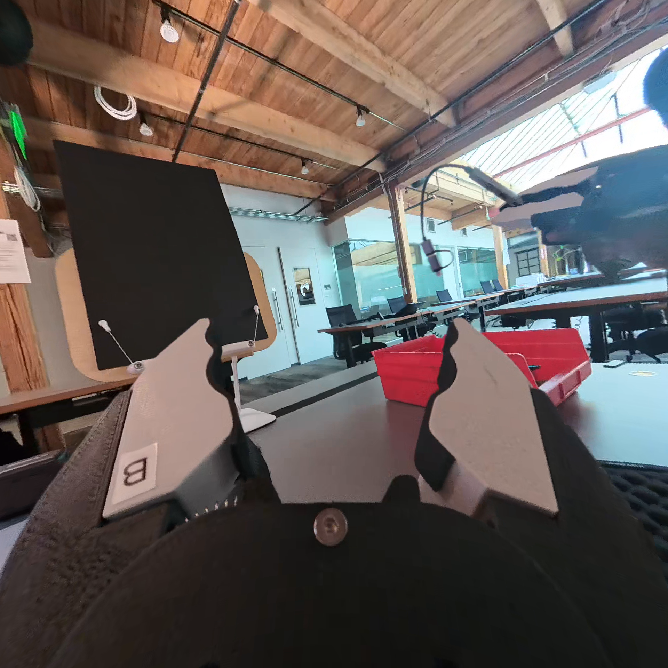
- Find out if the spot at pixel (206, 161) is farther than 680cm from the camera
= No.
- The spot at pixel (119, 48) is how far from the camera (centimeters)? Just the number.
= 240.8
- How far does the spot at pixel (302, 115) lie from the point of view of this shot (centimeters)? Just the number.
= 356.7
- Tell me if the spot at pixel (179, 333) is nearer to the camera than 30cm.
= No.
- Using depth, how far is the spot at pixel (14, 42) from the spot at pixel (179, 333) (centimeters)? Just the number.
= 281.6
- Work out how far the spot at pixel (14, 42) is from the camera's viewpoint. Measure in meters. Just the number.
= 1.762
